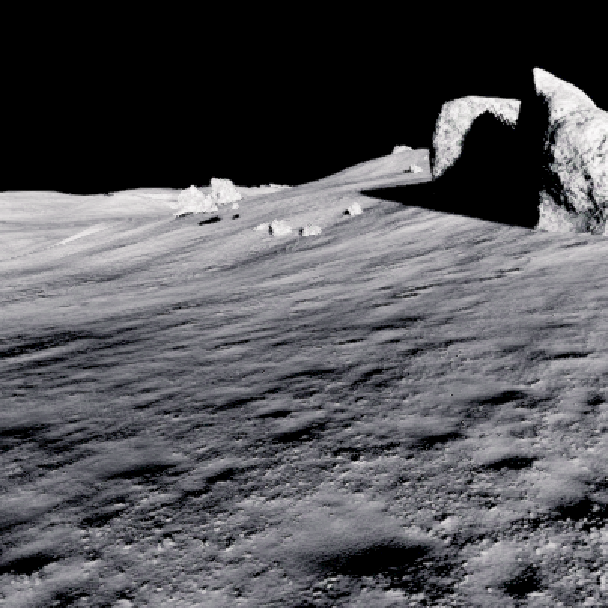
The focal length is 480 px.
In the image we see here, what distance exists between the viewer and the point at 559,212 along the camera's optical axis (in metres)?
20.5

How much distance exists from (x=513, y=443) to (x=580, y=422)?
118 cm

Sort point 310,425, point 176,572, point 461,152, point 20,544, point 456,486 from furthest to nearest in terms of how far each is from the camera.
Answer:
point 461,152
point 310,425
point 20,544
point 456,486
point 176,572

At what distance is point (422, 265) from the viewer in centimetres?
2029

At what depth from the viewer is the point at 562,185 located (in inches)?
779

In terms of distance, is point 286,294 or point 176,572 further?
point 286,294

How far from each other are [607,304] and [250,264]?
80.4 feet

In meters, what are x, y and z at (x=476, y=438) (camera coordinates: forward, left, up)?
(6.71, -2.48, -1.93)

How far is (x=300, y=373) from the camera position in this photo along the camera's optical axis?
10.6 metres

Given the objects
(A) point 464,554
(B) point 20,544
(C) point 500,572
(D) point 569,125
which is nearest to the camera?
(C) point 500,572

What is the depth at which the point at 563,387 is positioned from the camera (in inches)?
308

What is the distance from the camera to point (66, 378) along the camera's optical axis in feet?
45.3

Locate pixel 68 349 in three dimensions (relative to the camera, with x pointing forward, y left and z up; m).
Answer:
(18.01, 8.35, -1.65)

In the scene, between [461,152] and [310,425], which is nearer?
[310,425]

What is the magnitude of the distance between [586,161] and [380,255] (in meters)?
10.2

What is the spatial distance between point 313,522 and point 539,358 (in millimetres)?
5960

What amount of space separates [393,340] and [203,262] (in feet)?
96.1

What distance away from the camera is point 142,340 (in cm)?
1717

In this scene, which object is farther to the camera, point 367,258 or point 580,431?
point 367,258

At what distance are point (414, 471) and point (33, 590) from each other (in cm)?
438

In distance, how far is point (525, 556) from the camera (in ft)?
14.7

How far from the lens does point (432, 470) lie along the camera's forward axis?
20.1ft

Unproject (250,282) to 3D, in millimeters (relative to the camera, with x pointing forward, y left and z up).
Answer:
(25931, 2742, 1153)
